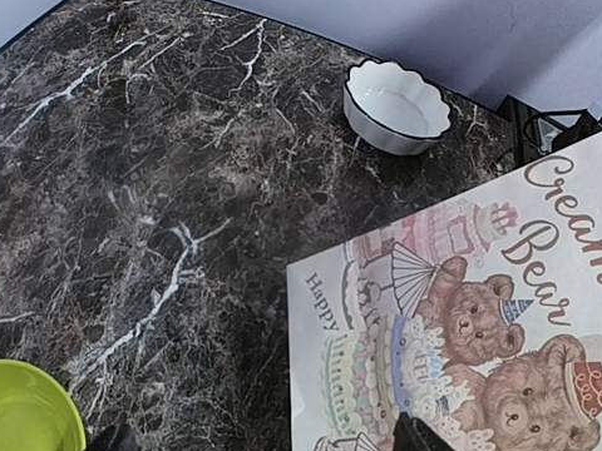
> Pixel (528, 46) closer than pixel (47, 400)?
a. No
b. Yes
a. No
> Need depth of pixel (221, 9) from the camera.
a. 918 mm
b. 585 mm
c. 373 mm
d. 238 mm
b. 585 mm
> distance from camera to pixel (277, 51)?
a. 550 mm
b. 138 mm
c. 276 mm
a. 550 mm
> Tell me the distance from the viewpoint to pixel (465, 157).
a. 525 mm
b. 316 mm
c. 190 mm
a. 525 mm
